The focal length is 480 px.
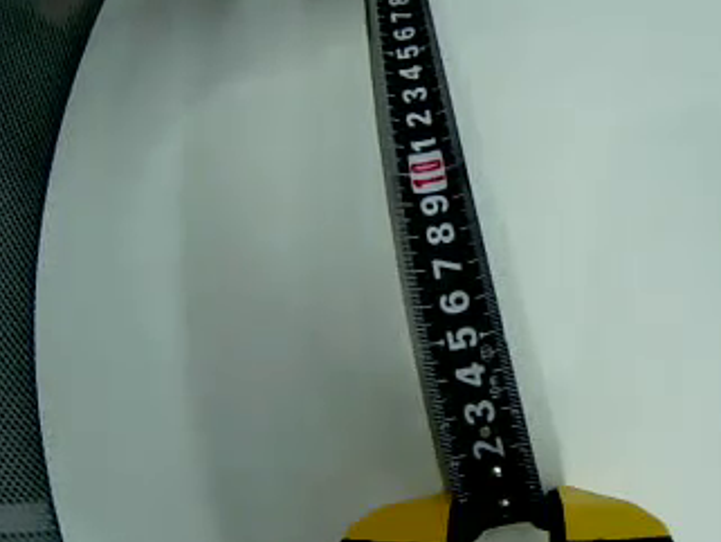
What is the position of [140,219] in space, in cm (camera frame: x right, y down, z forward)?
(-9.6, -2.1, 18.8)

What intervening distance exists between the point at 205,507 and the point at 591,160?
176mm

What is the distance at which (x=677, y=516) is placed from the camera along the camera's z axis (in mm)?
101

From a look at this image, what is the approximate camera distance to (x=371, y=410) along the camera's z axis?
0.137 meters

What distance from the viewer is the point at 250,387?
0.152 m

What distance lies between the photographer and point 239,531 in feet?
0.469

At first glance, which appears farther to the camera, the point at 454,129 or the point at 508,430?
the point at 454,129

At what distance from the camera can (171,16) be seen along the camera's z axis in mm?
226

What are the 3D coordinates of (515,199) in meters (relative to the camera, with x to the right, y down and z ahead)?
(0.047, -0.022, 0.139)

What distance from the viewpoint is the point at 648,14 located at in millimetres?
140

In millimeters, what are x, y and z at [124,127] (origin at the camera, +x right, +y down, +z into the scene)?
(-123, -68, 210)

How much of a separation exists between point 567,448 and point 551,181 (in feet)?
0.267

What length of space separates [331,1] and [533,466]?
19.4cm

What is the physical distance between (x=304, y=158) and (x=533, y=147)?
0.080m

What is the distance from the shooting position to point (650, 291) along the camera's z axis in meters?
0.119

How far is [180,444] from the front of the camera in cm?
15.7

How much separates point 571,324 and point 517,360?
19mm

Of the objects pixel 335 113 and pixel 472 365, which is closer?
pixel 472 365

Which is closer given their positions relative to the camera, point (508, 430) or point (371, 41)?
point (508, 430)

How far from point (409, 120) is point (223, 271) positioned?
0.273 ft

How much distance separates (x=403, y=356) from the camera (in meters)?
0.138
